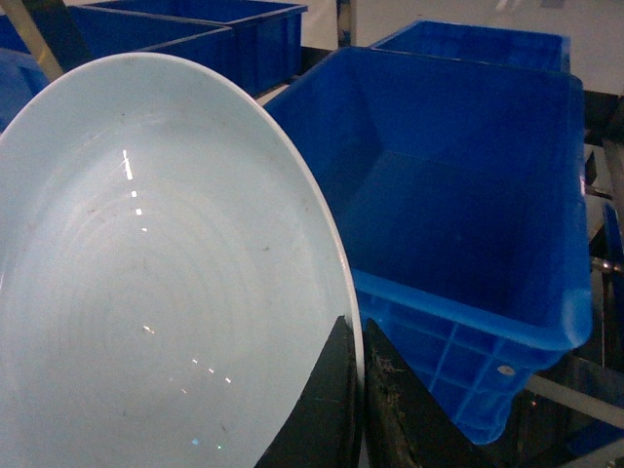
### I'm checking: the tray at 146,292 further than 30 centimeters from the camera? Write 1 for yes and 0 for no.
0

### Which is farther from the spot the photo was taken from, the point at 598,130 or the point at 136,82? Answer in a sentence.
From the camera's viewpoint, the farther of the point at 598,130 and the point at 136,82 is the point at 598,130.

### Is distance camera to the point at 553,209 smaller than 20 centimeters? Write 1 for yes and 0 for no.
0

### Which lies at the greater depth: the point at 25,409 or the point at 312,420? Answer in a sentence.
Of the point at 25,409 and the point at 312,420, the one with the larger depth is the point at 25,409.

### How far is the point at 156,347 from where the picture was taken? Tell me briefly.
The point at 156,347 is at a depth of 13 centimeters.

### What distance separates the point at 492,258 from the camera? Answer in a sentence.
Judging by eye, the point at 492,258 is 48 centimeters from the camera.

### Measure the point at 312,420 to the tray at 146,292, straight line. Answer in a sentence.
From the point at 312,420 to the tray at 146,292 it is 9 centimeters.

